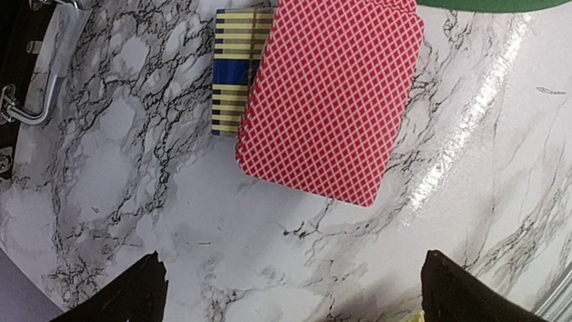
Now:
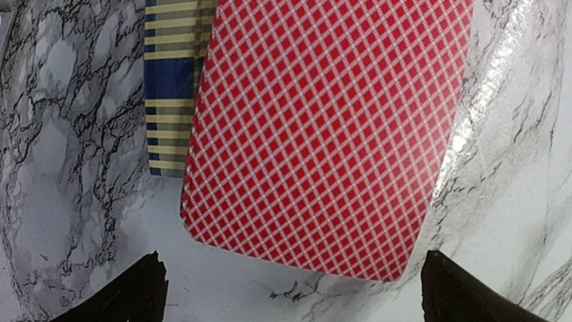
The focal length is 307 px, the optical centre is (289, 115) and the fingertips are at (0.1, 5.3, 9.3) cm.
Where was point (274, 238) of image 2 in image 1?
[296, 171]
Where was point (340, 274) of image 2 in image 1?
[334, 199]
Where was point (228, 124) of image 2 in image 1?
[274, 100]
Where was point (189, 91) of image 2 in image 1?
[244, 80]
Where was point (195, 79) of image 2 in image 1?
[250, 73]
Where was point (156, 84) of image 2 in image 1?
[222, 74]
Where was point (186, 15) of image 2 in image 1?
[245, 31]
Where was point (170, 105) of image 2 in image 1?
[230, 88]
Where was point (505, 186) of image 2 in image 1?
[456, 162]
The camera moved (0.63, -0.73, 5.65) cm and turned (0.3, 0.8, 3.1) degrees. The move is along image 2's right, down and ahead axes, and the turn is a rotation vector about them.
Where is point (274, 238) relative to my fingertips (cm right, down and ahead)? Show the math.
Same point in image 1: (296, 171)
Lens distortion: small
With the camera's turn undone = (296, 171) rotated by (-0.3, -0.8, -3.1) degrees = (295, 172)
Disparity in y = 172 − 238 = -66 px
Pixels from centre = 172 − 115 = 57 px
Depth = (focal length × move down − pixels from centre × move ahead) / disparity = (307 × (-0.73) − 57 × 5.65) / (-66) = (-224.11 − 322.05) / (-66) = -546.16 / (-66) = 8.3 cm
Right of the camera ≈ -0.4 cm
Down from the camera ≈ 3.5 cm
From the fingertips = (right, down, depth) − fingertips = (-0.4, 3.5, 8.3) − (0.1, 5.3, 9.3) = (-0.5, -1.8, -1.0) cm
Between the fingers? no
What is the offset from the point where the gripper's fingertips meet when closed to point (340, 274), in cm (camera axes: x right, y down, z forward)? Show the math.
Same point in image 1: (334, 199)
Lens distortion: too large to triangulate
Estimated depth ≈ 7.7 cm
Right of the camera ≈ 1.4 cm
Down from the camera ≈ 4.4 cm
From the fingertips = (right, down, depth) − fingertips = (1.4, 4.4, 7.7) − (0.1, 5.3, 9.3) = (1.3, -0.9, -1.6) cm
Between the fingers? maybe
